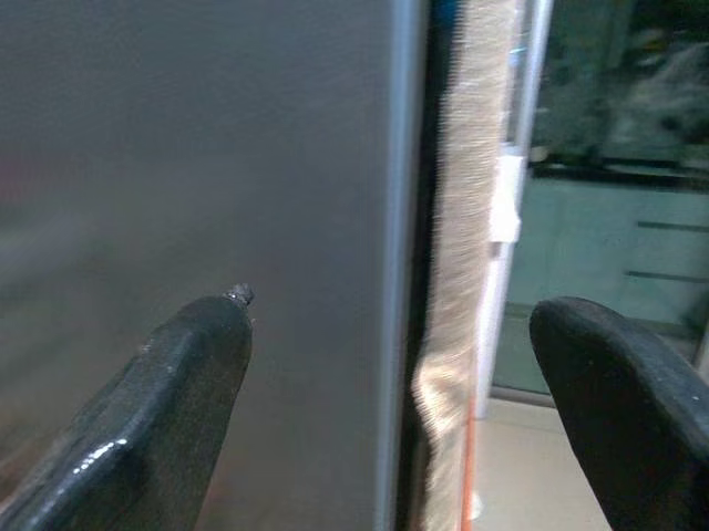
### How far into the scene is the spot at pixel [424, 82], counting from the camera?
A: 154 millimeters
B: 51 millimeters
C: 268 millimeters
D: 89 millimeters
A

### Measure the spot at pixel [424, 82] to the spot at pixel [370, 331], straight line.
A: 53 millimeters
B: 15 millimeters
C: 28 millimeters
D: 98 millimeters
D

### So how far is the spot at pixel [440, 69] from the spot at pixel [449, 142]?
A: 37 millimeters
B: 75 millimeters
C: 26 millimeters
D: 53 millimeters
C

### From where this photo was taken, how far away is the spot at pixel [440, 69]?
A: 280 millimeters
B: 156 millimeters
B

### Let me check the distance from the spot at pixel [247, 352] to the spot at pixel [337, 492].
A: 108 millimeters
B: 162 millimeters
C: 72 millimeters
B

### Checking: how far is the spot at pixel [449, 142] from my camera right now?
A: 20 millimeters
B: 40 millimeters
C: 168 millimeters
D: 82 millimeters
C

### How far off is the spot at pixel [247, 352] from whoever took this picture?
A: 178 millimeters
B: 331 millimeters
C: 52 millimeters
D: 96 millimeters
D

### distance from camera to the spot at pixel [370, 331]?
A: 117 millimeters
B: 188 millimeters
B

